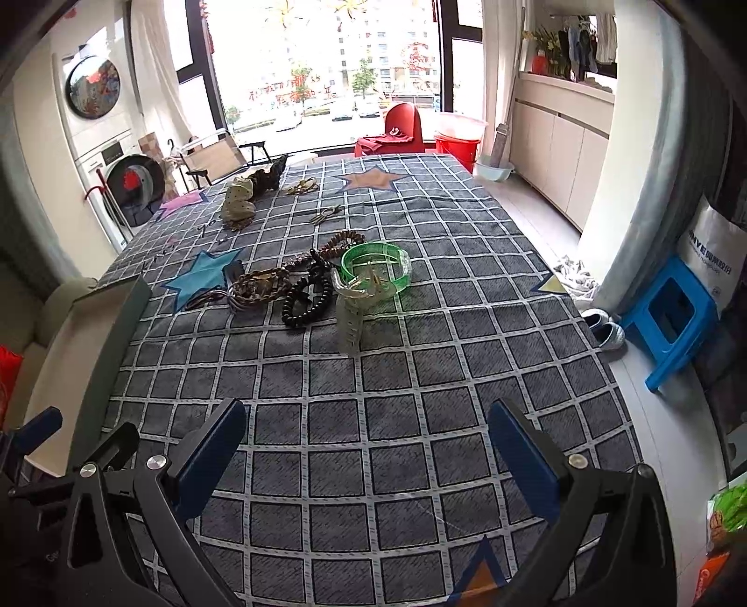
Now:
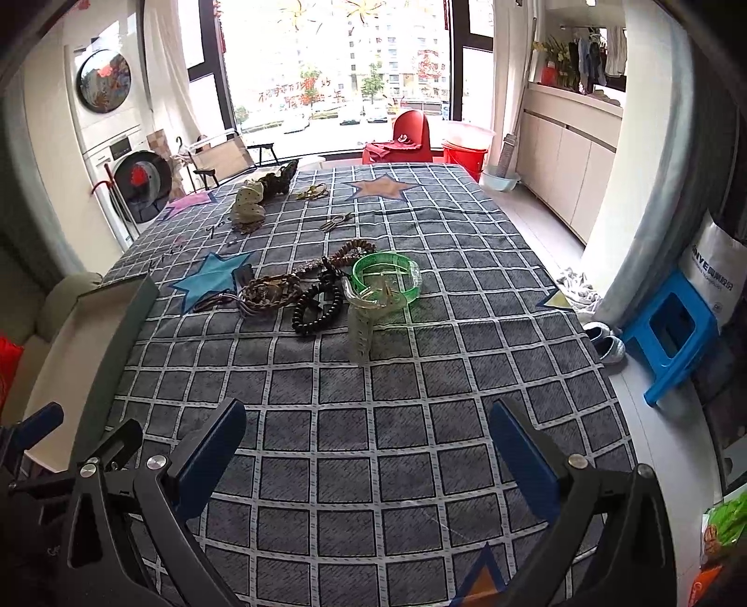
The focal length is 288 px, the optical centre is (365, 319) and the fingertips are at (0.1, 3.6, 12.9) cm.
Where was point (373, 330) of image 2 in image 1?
[363, 320]
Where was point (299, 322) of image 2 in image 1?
[289, 315]
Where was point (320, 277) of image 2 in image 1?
[310, 269]
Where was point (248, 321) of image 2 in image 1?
[238, 316]
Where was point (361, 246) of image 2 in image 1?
[350, 237]
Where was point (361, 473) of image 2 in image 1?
[353, 466]
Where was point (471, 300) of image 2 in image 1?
[463, 287]
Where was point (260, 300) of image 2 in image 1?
[250, 295]
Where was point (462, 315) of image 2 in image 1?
[454, 303]
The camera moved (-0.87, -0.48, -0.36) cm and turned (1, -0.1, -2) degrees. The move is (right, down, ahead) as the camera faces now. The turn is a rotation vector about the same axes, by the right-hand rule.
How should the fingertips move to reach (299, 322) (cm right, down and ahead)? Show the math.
Same point in image 1: (289, 315)
Lens distortion: small
Without the rotation = (289, 315) rotated by (-1, 0.1, 2) degrees = (290, 317)
Parallax in x = 290 − 299 = -9 px, too small to triangulate
Depth ≈ 26.9 cm
Right of the camera = (x − centre x) × depth / focal length = (299 − 365) × 26.9 / 288 = -6.2 cm
Down from the camera = (y − centre y) × depth / focal length = (322 − 319) × 26.9 / 288 = 0.3 cm
Offset = (right, down, depth) − fingertips = (-6.2, 0.3, 26.9) − (0.1, 3.6, 12.9) = (-6.3, -3.3, 14.0) cm
If I closed now, would that point be between the fingertips? no
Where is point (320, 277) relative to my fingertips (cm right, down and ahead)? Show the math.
Same point in image 1: (310, 269)
Lens distortion: small
Without the rotation = (310, 269) rotated by (-1, 0.1, 2) degrees = (312, 272)
Parallax in x = 312 − 320 = -8 px, too small to triangulate
Depth ≈ 30.4 cm
Right of the camera = (x − centre x) × depth / focal length = (320 − 365) × 30.4 / 288 = -4.8 cm
Down from the camera = (y − centre y) × depth / focal length = (277 − 319) × 30.4 / 288 = -4.4 cm
Offset = (right, down, depth) − fingertips = (-4.8, -4.4, 30.4) − (0.1, 3.6, 12.9) = (-4.9, -8.0, 17.5) cm
If I closed now, would that point be between the fingertips? no
